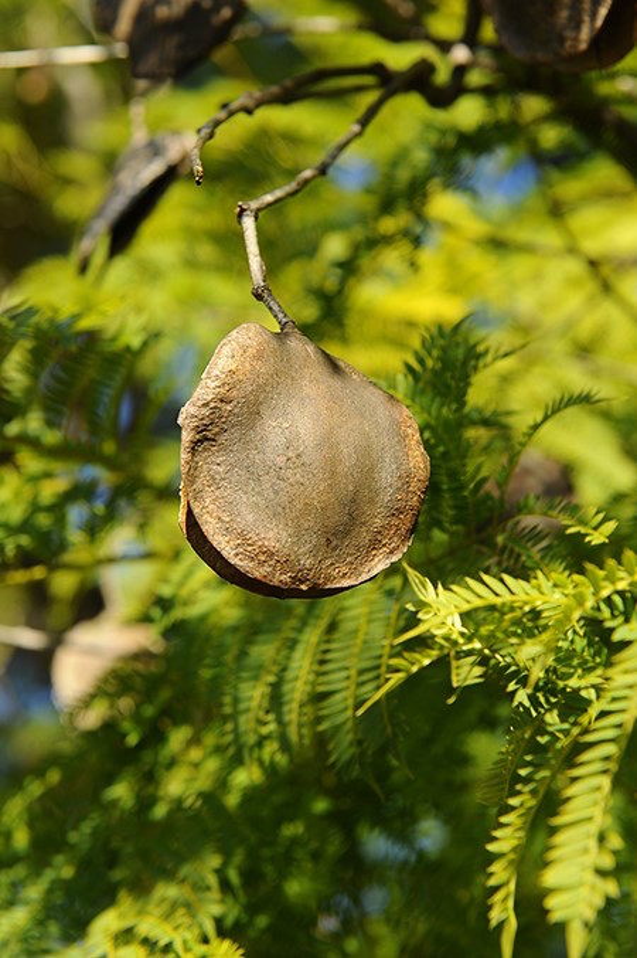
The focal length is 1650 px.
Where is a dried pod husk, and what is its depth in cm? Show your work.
Location: (296, 468)
Edge pixels: (231, 335), (356, 584)
Span in pixels = √((356 - 231)² + (584 - 335)²) = 279 px
Real span ≈ 5.8 cm
Distance = focal length · real span / span in pixels = 1650 · 5.8 / 279 = 34.3 cm
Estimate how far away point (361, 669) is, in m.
0.423
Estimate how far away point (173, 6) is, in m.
0.495
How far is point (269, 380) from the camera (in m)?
0.343
